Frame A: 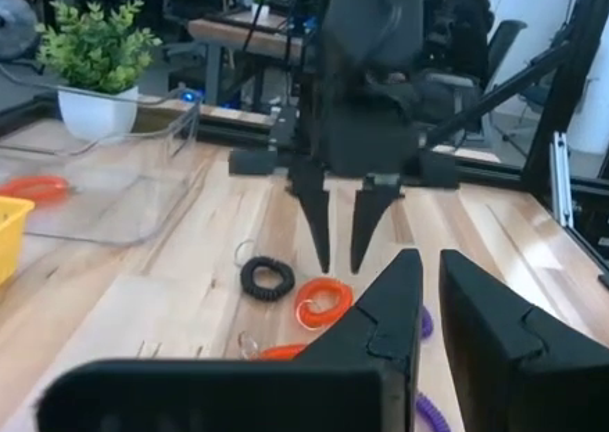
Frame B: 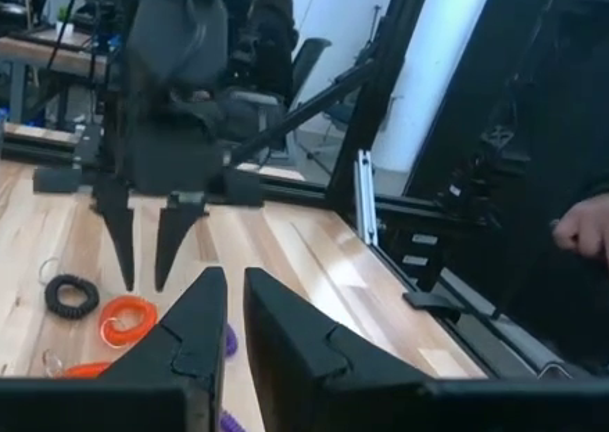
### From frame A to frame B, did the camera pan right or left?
right

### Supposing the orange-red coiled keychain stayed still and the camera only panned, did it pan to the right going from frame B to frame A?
no

